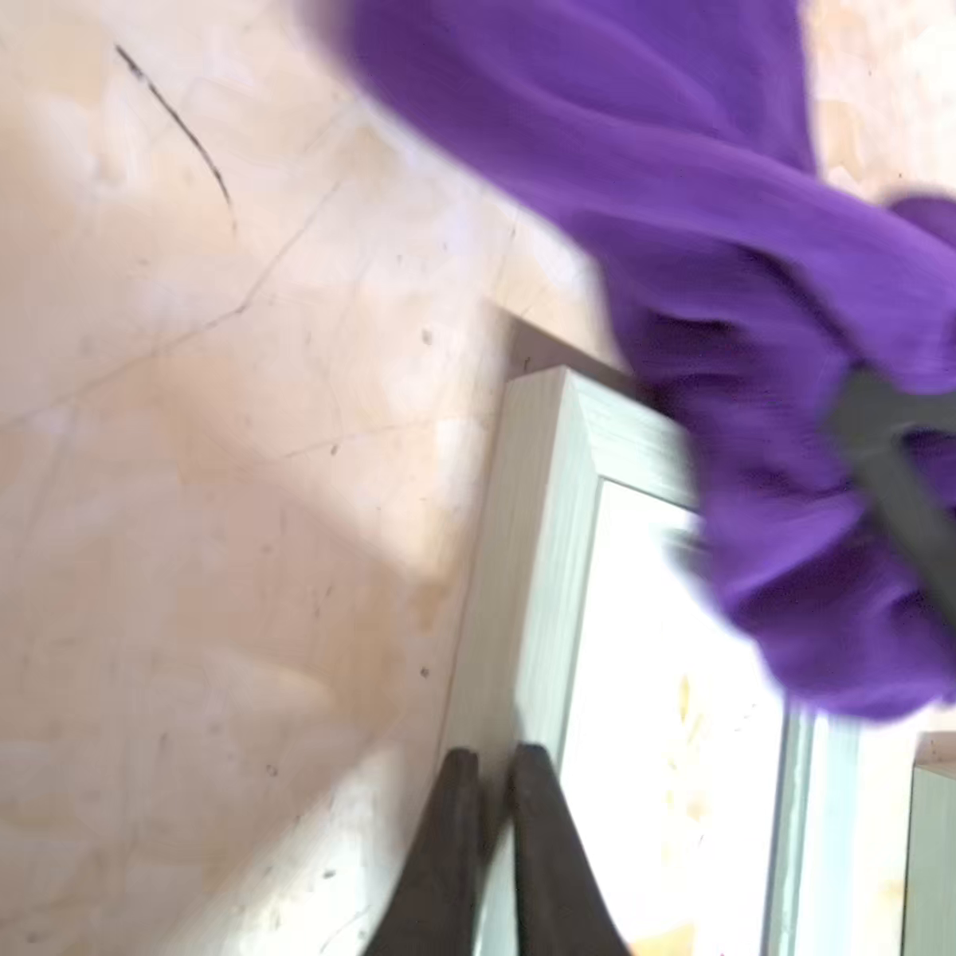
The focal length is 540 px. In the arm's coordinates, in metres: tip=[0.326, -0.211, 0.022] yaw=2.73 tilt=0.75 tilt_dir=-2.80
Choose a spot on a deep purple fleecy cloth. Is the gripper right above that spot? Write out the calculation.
Deep purple fleecy cloth: pixel (628, 111)
Where the gripper would land: (453, 748)
Error right in the picture ≈ 0.022 m
Error up in the picture ≈ 0.112 m
Picture right, in the arm's axes = (cos(yaw), sin(yaw)) = (cos(2.73), sin(2.73)) = (-0.916, 0.400)
Picture up, in the arm's axes = (-sin(yaw), cos(yaw)) = (-0.400, -0.916)
Move = error right × picture right + error up × picture up = 0.022 × (-0.916, 0.400) + 0.112 × (-0.400, -0.916) = (-0.065, -0.094) m
Target = tip + move = (0.326, -0.211) + (-0.065, -0.094) = (0.261, -0.305) m
Length of the move = √((-0.065)² + (-0.094)²) = 0.114 m
Lined up (within 0.02 m)? 0.114 ≥ 0.02, so no
